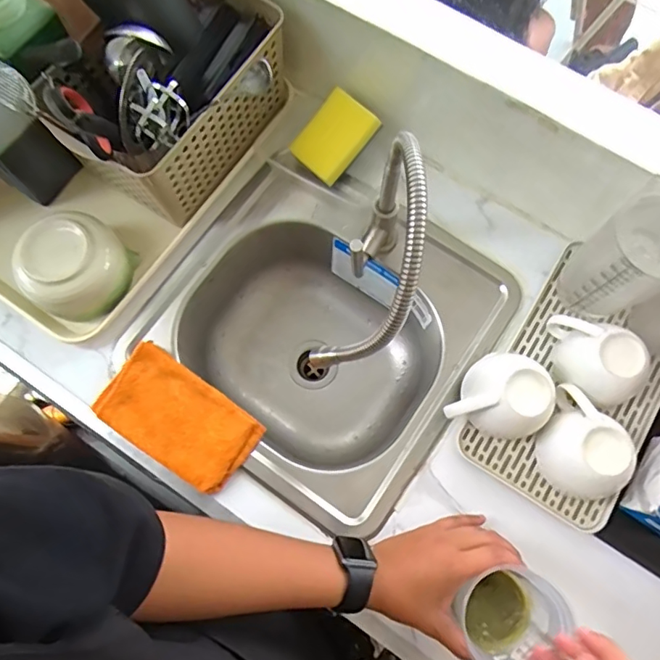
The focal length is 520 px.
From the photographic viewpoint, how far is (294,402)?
72.9 cm

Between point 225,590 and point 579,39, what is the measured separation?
1363 millimetres

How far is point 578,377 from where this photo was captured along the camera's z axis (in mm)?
560

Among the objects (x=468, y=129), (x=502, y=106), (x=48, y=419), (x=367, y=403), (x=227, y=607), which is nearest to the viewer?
(x=227, y=607)

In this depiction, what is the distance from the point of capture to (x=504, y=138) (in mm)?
564

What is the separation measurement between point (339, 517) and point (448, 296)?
0.968 feet

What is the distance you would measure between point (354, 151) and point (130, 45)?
0.874ft

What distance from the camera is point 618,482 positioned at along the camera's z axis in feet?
1.684

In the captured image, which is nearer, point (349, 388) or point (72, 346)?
point (72, 346)

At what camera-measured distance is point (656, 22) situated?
1.250 meters

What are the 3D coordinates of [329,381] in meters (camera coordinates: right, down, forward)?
(-0.001, 0.073, 0.736)

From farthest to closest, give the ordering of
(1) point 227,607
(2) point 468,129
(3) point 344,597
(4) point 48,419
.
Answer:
(4) point 48,419 > (2) point 468,129 > (3) point 344,597 > (1) point 227,607

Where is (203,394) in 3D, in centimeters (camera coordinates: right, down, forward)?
(-14.2, 7.3, 57.9)

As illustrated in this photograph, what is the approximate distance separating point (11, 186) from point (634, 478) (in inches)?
31.11

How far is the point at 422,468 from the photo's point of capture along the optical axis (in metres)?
0.576

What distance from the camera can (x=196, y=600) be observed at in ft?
1.279

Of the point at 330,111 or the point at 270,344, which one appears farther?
the point at 270,344

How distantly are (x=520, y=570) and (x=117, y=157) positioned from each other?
57.1 cm

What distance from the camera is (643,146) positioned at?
0.793m

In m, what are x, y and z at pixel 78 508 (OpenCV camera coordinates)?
(-0.165, 0.117, 0.339)

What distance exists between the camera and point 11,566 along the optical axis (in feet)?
0.871

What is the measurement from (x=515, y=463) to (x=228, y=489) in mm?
316
